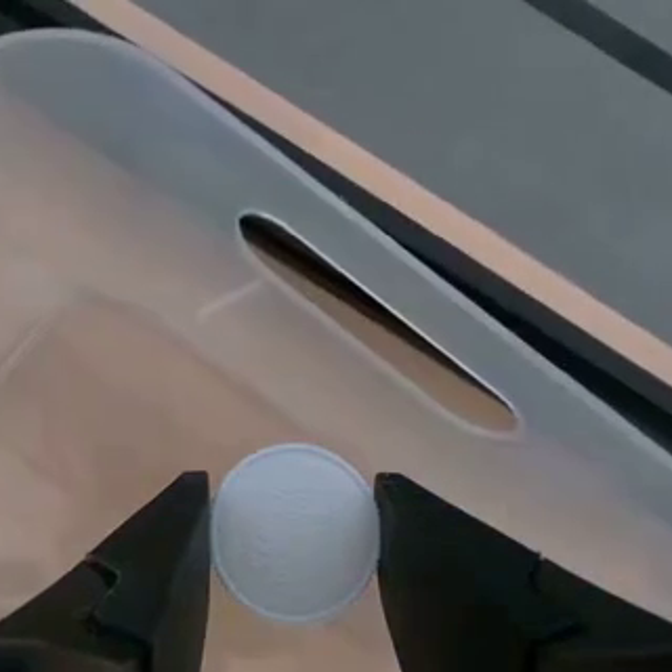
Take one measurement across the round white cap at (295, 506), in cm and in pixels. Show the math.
Physical size ~ 2.5 cm
Opposite edges: (295, 444), (295, 622)
Size in pixels = 622 - 444 = 178 px
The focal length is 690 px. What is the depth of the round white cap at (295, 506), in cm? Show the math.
Distance = focal length * physical size / size in pixels = 690 * 2.5 / 178 = 9.7 cm
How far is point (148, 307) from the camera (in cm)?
17.2
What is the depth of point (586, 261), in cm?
97.2
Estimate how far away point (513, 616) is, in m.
0.064
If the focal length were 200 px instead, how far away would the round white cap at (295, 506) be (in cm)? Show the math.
Distance = focal length * physical size / size in pixels = 200 * 2.5 / 178 = 2.8 cm
